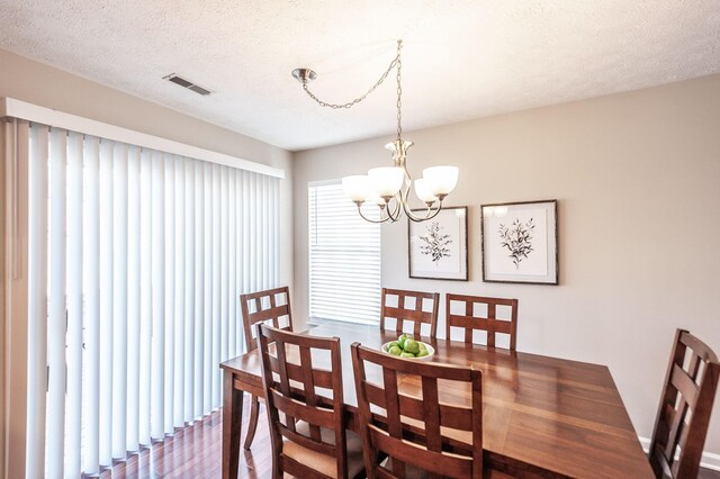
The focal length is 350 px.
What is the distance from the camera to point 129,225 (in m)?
2.40

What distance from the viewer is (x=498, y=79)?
2234mm

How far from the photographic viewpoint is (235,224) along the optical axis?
319cm

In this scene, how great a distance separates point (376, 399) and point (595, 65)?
88.4 inches

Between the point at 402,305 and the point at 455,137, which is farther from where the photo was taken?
the point at 455,137

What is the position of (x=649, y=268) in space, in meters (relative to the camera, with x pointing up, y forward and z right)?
(-0.20, 2.36, 1.97)

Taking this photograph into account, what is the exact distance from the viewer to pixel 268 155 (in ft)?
12.0

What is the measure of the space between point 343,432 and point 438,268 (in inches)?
76.9

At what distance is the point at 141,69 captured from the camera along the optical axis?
6.79 feet

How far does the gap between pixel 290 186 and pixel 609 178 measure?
2998mm

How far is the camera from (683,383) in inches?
52.7

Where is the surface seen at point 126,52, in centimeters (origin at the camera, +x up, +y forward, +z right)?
(102, 189, -127)

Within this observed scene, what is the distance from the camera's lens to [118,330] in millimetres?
2312

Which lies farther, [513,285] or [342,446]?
[513,285]

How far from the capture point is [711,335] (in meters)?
2.20

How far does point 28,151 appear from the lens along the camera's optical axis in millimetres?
1896

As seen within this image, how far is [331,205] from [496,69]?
2.16 m

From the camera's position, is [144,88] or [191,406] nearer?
[144,88]

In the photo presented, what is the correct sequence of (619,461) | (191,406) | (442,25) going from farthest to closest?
(191,406) → (442,25) → (619,461)

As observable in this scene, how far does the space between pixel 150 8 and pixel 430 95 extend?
1710mm

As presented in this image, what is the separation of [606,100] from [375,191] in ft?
6.36

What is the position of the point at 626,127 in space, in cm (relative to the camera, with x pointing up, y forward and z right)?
(78, 243, 186)

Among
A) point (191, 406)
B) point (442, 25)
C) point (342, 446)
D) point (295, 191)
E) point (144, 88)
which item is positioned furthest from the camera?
point (295, 191)
